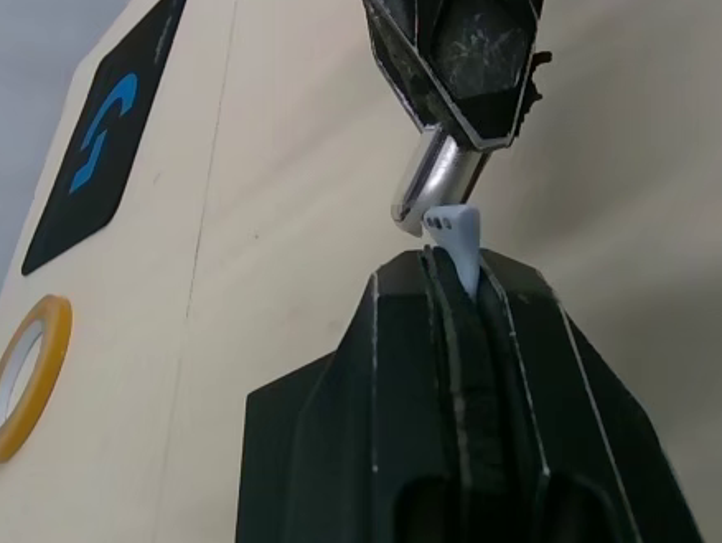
pixel <144, 540> farther than the pale blue-grey strap at pixel <457, 236> by	200 mm.
pixel <180, 292> farther than pixel <332, 416> by	272 mm.
pixel <71, 378> farther than pixel <711, 215> by	282 mm.
pixel <284, 314> farther than pixel <632, 7> by	87 mm.
direct distance pixel <180, 292>–the pale blue-grey strap at pixel <457, 236>	275 mm.
Euclidean distance pixel <71, 378> to pixel <332, 416>	397 mm.
